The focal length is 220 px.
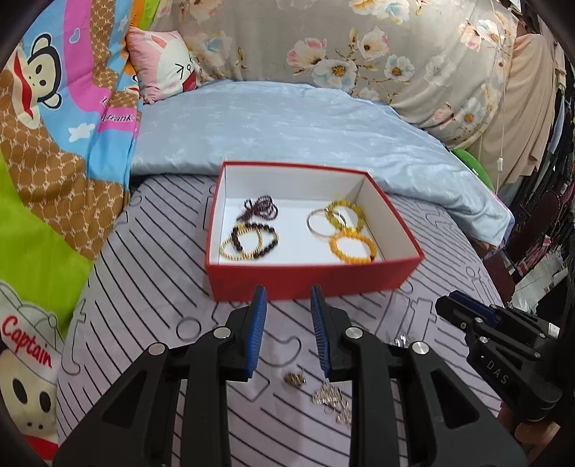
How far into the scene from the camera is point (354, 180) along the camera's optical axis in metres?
0.34

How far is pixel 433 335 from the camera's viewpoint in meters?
0.21

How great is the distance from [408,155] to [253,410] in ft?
2.25

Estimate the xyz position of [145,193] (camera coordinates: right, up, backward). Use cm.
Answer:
(-23.8, 6.7, -31.0)

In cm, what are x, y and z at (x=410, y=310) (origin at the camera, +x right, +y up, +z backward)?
(15.3, -9.7, -23.4)

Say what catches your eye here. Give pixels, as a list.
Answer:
- red box [308, 283]

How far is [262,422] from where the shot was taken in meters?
0.14

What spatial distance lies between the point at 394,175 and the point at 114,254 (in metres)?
0.52

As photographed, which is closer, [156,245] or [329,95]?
[156,245]

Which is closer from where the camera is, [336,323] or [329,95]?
[336,323]

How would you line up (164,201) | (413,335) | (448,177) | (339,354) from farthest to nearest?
(448,177), (164,201), (413,335), (339,354)

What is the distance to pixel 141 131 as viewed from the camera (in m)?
0.40

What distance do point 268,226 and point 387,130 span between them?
0.71 m

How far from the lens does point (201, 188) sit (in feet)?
1.10

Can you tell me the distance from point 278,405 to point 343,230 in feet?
0.79

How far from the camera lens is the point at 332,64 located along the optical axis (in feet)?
2.68

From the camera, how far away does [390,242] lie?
0.28 metres

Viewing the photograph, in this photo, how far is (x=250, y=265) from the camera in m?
0.17
